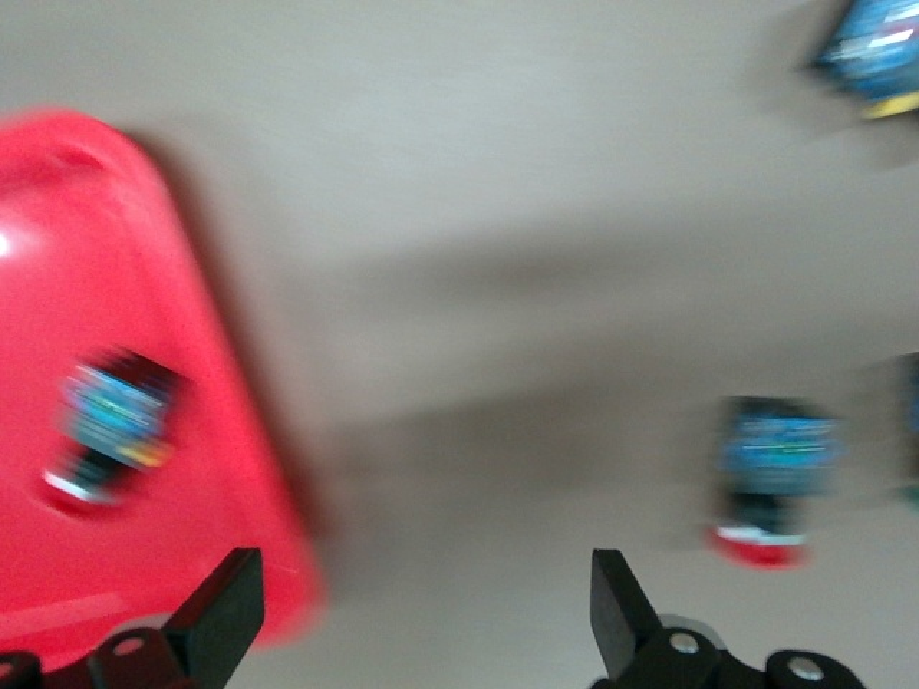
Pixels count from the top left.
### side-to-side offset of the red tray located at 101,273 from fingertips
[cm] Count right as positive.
-16.2

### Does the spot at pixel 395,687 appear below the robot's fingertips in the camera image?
yes

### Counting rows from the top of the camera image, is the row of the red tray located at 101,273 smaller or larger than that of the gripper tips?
smaller

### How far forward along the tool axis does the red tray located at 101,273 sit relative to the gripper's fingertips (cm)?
10.5

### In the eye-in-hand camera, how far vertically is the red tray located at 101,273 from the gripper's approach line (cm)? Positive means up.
9.0

